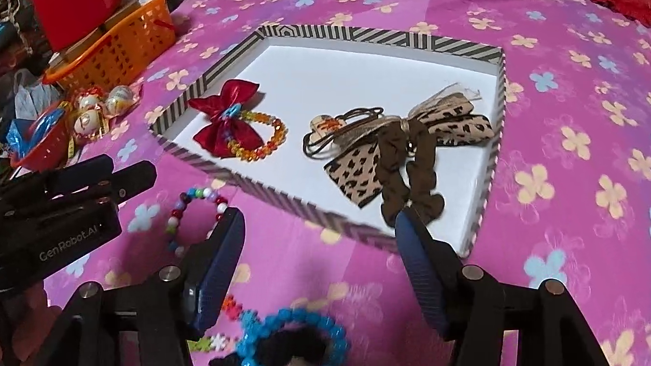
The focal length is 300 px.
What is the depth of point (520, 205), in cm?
18.2
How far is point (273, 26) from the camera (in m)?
0.403
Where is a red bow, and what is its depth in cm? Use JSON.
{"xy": [222, 107], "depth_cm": 31.4}
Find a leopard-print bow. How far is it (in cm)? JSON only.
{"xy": [359, 173], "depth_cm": 23.7}
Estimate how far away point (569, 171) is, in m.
0.183
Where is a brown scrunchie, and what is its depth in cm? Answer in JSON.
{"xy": [394, 140], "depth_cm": 21.1}
